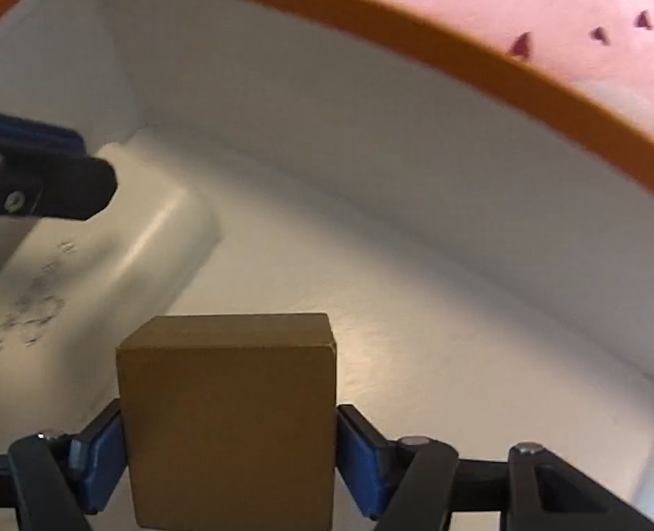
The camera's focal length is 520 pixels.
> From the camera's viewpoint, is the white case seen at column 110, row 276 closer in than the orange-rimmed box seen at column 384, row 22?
no
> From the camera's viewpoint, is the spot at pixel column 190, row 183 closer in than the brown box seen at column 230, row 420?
no
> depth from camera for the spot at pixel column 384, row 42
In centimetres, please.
about 13.8 centimetres
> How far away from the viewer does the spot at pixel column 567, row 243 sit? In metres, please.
about 0.170 metres
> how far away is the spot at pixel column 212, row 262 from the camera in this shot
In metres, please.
about 0.226 metres
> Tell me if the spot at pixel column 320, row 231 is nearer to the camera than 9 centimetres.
no
